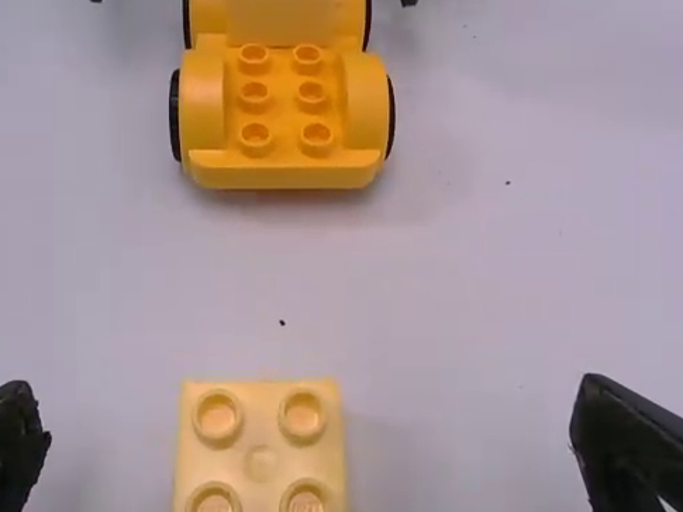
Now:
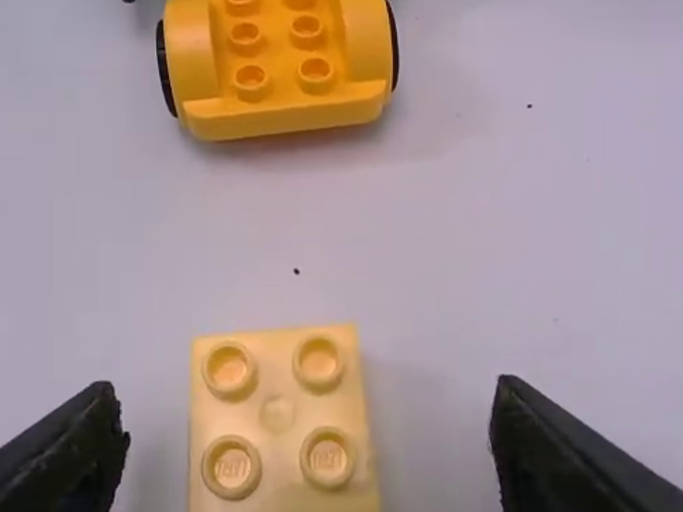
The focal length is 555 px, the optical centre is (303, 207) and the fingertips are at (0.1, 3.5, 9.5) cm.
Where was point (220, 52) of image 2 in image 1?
[229, 107]
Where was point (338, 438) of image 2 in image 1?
[317, 490]
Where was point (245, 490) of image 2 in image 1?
out of view
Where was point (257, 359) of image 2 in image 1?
[245, 409]
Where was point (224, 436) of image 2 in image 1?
[209, 482]
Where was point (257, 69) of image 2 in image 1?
[262, 127]
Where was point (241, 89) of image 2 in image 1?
[246, 144]
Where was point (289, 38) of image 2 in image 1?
[295, 101]
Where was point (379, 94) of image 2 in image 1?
[373, 163]
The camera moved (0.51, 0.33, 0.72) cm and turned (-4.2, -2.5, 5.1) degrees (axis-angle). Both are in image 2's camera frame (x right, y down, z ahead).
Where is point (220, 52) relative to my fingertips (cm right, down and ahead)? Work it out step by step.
Same point in image 1: (229, 107)
Lens distortion: small
Without the rotation = (229, 107) rotated by (4.2, 2.5, -5.1) degrees = (242, 71)
Parallax in x = 242 - 220 = 22 px
Pixels from centre = 242 - 303 = -61 px
Depth = (focal length * move right - pixels from centre * move ahead) / parallax = (555 * 0.51 - (-61) * 0.72) / 22 = (283.05 - (-43.92)) / 22 = 326.97 / 22 = 14.9 cm
Right of the camera = (x - centre x) * depth / focal length = (220 - 303) * 14.9 / 555 = -2.2 cm
Down from the camera = (y - centre y) * depth / focal length = (52 - 207) * 14.9 / 555 = -4.2 cm
From the fingertips = (right, down, depth) - fingertips = (-2.2, -4.2, 14.9) - (0.1, 3.5, 9.5) = (-2.3, -7.7, 5.4) cm
Between the fingers? no
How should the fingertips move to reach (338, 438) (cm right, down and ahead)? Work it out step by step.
Same point in image 1: (317, 490)
Lens distortion: small
Without the rotation = (317, 490) rotated by (4.2, 2.5, -5.1) degrees = (363, 438)
Parallax in x = 363 - 338 = 25 px
Pixels from centre = 363 - 303 = 60 px
Depth = (focal length * move right - pixels from centre * move ahead) / parallax = (555 * 0.51 - 60 * 0.72) / 25 = (283.05 - 43.2) / 25 = 239.85 / 25 = 9.6 cm
Right of the camera = (x - centre x) * depth / focal length = (338 - 303) * 9.6 / 555 = 0.6 cm
Down from the camera = (y - centre y) * depth / focal length = (438 - 207) * 9.6 / 555 = 4.0 cm
From the fingertips = (right, down, depth) - fingertips = (0.6, 4.0, 9.6) - (0.1, 3.5, 9.5) = (0.5, 0.5, 0.1) cm
Between the fingers? yes
